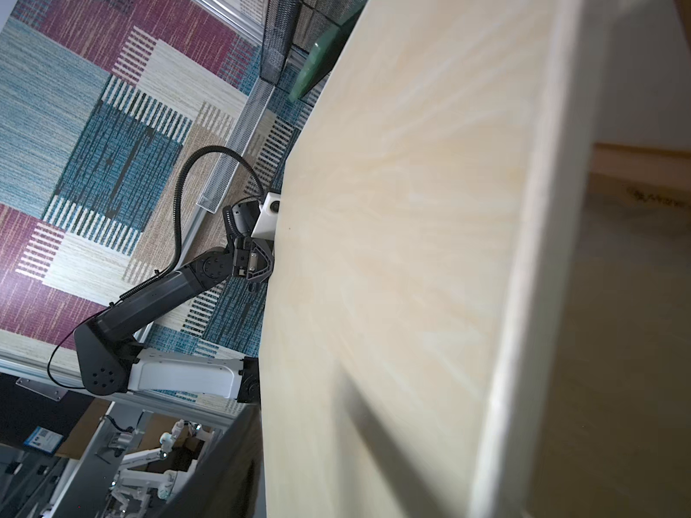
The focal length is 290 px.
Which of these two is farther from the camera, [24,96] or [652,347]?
[24,96]

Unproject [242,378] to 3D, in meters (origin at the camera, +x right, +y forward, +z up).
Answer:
(-0.203, 0.567, -0.219)

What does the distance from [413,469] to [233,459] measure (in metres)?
0.048

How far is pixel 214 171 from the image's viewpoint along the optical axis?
817 millimetres

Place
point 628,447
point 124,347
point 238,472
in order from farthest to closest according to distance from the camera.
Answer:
point 124,347 → point 628,447 → point 238,472

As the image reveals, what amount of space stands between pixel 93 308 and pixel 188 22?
0.782m

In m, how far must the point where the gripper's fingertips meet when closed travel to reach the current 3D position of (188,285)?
0.503

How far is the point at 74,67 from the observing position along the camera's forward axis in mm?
707

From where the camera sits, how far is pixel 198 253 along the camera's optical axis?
835 mm

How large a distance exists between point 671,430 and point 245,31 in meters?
1.074

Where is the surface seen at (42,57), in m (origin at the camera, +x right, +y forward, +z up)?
(-0.745, 0.683, 0.460)

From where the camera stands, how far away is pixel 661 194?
7.25 inches

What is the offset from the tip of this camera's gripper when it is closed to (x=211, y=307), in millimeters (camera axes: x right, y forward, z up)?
(-407, 782, -88)

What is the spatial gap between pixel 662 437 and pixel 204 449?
1.645 m

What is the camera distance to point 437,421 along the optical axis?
0.075 meters

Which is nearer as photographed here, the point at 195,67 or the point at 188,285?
the point at 188,285

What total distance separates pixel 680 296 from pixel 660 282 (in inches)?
0.54

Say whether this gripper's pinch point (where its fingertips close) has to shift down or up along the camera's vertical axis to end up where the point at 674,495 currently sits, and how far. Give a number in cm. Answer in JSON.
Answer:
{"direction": "down", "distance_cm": 7.2}

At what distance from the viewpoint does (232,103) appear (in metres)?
0.842

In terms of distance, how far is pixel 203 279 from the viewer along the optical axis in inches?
20.45

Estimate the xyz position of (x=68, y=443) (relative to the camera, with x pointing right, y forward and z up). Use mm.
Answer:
(-781, 794, -485)

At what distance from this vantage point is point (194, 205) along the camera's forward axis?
2.713ft

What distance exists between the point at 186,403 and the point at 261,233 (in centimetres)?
67.2

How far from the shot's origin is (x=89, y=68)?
2.356 ft

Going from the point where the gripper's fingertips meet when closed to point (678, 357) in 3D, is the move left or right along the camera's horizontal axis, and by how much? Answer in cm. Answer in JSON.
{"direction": "right", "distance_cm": 20.8}

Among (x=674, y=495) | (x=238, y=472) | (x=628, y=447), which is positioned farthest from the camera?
(x=628, y=447)

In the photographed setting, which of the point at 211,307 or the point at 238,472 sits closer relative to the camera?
the point at 238,472
